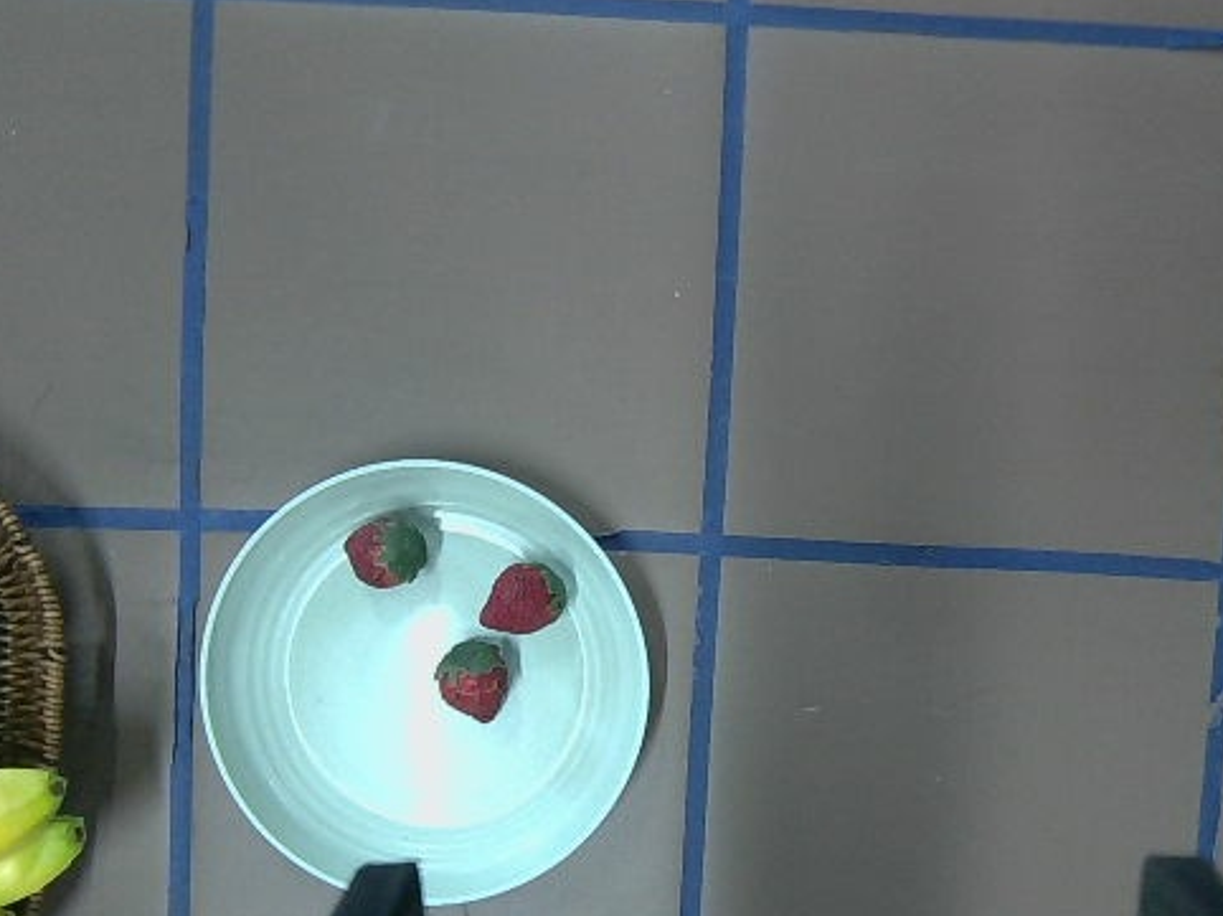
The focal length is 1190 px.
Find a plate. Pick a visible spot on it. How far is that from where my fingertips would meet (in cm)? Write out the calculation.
Where the fingertips would meet: pixel (778, 885), depth ≈ 15.9 cm
Plate: pixel (318, 754), depth ≈ 54.5 cm
Forward = object depth - fingertip depth = 54.5 - 15.9 = 38.6 cm
Right of the fingertips ≈ -18.3 cm
Down from the fingertips ≈ 3.4 cm
Total distance = sqrt(forward^2 + right^2 + down^2) = sqrt(38.6^2 + (-18.3)^2 + 3.4^2) = 42.9 cm
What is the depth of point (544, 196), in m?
0.536
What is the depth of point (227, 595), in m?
0.525
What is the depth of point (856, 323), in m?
0.539
